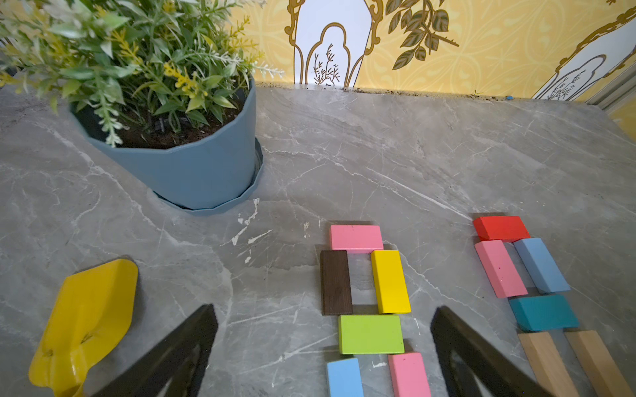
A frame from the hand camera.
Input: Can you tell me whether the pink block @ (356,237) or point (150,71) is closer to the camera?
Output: point (150,71)
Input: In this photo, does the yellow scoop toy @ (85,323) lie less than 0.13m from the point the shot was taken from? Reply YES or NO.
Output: NO.
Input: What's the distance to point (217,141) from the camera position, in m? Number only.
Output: 0.17
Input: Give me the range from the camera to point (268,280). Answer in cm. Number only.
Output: 24
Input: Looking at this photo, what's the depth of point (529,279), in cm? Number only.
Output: 27
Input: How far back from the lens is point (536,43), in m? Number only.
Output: 0.42
